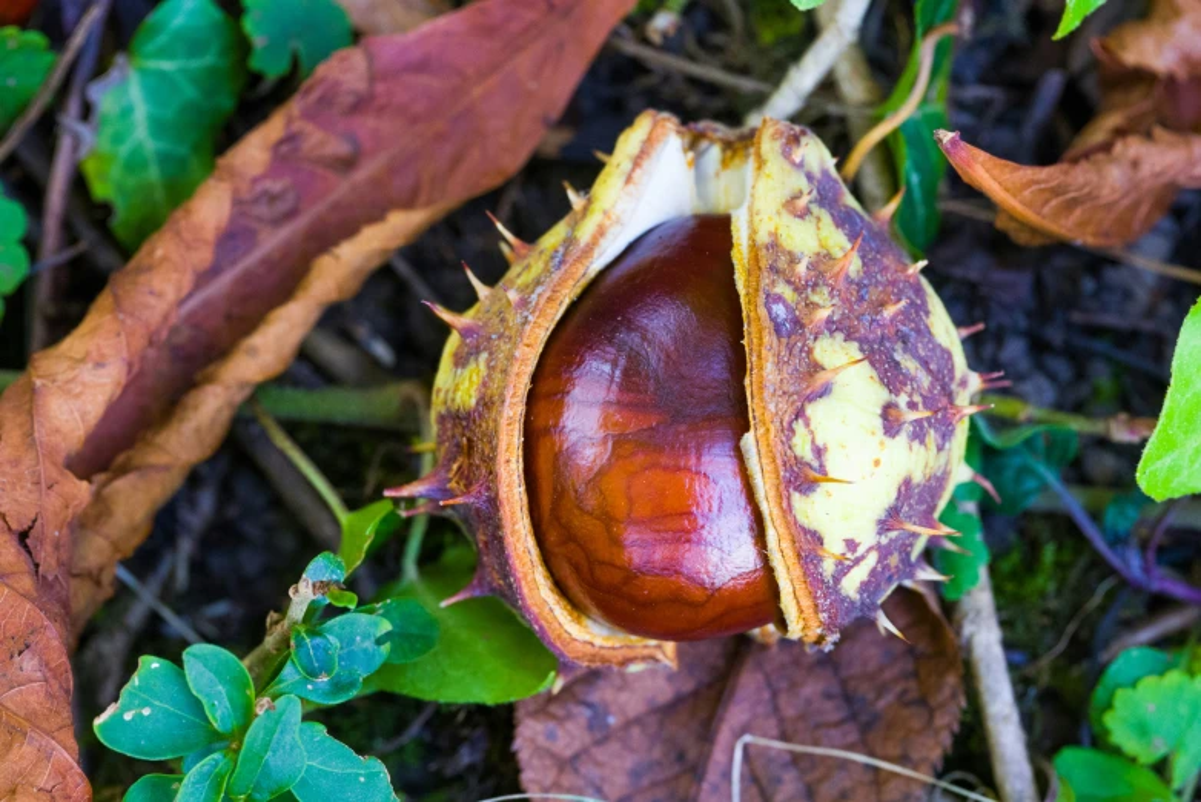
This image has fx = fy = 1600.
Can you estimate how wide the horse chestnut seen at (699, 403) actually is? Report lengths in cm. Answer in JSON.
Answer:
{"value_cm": 4.8}
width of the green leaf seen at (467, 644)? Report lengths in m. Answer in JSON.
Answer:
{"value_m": 0.012}
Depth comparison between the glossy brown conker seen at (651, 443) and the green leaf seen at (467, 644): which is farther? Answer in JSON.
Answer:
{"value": "green leaf"}
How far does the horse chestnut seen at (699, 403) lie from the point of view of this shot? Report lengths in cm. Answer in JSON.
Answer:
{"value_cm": 13.2}
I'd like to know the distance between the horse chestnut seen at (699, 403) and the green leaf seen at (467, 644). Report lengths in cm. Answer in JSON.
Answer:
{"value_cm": 3.7}
